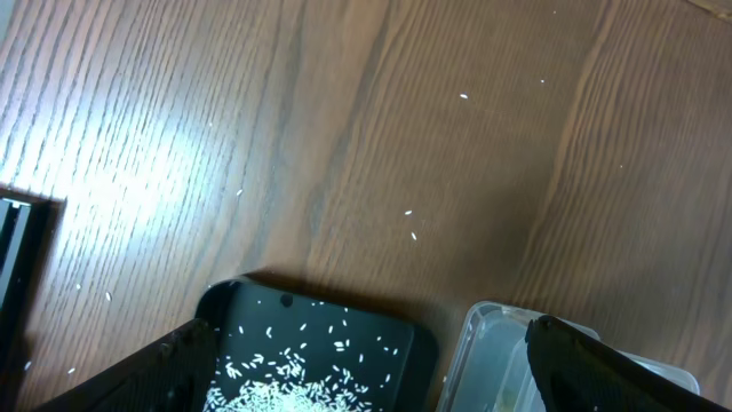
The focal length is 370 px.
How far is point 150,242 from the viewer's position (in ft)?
0.954

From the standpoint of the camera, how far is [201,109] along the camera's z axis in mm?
291

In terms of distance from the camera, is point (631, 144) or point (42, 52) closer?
point (42, 52)

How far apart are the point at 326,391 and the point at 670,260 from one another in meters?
0.361

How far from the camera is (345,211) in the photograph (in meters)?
0.314

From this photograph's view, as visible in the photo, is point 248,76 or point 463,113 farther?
point 463,113

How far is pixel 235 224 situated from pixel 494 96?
249 mm

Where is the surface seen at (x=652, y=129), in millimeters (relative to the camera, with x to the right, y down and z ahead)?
(276, -75, 357)

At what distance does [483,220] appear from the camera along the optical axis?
33.5 centimetres

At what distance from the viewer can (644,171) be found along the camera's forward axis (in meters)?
0.358

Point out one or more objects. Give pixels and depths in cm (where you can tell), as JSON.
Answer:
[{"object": "black tray", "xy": [309, 342], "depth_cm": 31.3}, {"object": "clear tub", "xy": [502, 355]}]

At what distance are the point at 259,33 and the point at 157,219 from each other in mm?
167

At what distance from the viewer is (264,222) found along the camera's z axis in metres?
0.304

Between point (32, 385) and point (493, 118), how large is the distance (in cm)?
43.0

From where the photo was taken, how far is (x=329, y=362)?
31.7cm

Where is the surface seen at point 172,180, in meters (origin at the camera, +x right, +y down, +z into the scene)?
(-0.154, -0.021, 0.290)

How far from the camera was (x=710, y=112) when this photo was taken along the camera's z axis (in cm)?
36.7
